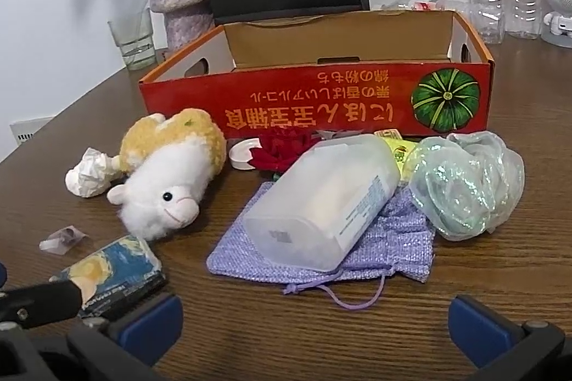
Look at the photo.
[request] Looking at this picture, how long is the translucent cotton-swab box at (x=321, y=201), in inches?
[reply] 4.0 inches.
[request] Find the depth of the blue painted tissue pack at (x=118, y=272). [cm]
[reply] 24.8 centimeters.
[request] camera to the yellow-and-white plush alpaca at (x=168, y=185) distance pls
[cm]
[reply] 27.6 centimeters.
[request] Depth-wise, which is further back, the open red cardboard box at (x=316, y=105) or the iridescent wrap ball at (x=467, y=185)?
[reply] The open red cardboard box.
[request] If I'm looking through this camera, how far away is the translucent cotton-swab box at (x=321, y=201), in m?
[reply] 0.230 meters.
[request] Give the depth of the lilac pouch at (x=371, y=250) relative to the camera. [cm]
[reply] 23.2 centimeters.
